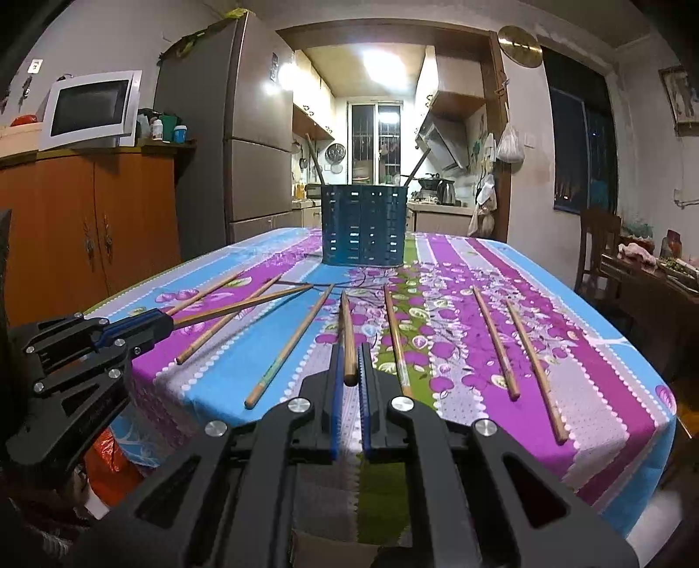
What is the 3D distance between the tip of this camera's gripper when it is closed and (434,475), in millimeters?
82

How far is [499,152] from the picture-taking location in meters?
1.262

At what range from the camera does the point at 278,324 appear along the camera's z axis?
0.271m

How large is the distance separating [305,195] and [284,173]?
181.1 centimetres

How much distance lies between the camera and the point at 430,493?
4.5 cm

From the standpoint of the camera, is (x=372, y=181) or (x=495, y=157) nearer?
(x=495, y=157)

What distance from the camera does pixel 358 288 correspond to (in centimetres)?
36.7

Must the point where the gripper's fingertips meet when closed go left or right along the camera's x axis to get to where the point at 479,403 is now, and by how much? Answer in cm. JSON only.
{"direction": "right", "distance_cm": 8.9}

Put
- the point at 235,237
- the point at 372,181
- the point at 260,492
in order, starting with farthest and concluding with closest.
the point at 372,181 > the point at 235,237 > the point at 260,492

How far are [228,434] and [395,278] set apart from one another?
14.35 inches

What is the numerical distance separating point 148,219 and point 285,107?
0.940 metres

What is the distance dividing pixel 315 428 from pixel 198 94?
1377 millimetres

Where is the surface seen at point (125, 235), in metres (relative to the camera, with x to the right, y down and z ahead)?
(-0.791, -0.187, 0.674)

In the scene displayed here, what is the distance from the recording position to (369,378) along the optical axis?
0.327 feet

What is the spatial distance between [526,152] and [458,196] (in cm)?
126.3

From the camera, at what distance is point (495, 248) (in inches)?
26.49

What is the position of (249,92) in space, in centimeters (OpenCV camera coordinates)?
(-44.5, -85.9, 87.6)

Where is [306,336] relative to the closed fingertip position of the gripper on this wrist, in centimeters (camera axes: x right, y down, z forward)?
(-4.4, 0.8, 12.1)

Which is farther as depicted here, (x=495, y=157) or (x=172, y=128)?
(x=495, y=157)

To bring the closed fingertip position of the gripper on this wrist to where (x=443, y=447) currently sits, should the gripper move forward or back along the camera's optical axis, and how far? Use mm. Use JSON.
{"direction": "back", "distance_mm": 70}

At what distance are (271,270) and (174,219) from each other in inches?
32.23

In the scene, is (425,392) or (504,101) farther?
(504,101)

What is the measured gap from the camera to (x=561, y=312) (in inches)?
11.23

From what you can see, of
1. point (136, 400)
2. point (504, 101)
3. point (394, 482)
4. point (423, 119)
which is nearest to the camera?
point (394, 482)

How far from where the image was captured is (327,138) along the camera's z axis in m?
3.202

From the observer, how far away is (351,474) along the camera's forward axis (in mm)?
134

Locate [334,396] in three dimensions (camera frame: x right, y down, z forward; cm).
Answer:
(-0.6, 3.8, 8.9)
